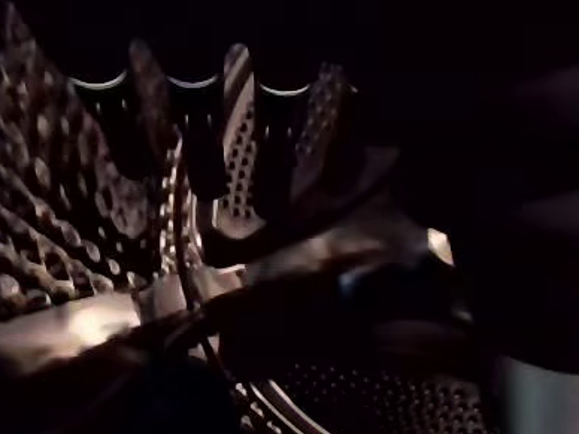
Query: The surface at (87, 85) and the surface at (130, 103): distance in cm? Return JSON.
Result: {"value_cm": 2.4}
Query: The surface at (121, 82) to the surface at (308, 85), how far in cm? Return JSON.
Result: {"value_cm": 4.5}
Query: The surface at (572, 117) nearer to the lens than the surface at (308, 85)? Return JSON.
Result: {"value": true}
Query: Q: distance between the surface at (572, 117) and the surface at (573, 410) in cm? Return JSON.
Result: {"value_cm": 10.5}
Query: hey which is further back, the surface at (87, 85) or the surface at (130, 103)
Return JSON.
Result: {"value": "surface at (130, 103)"}
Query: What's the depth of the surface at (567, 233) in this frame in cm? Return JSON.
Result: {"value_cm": 8.9}
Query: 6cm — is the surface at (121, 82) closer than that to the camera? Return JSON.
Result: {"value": false}
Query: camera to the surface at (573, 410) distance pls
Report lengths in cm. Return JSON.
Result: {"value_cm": 12.6}
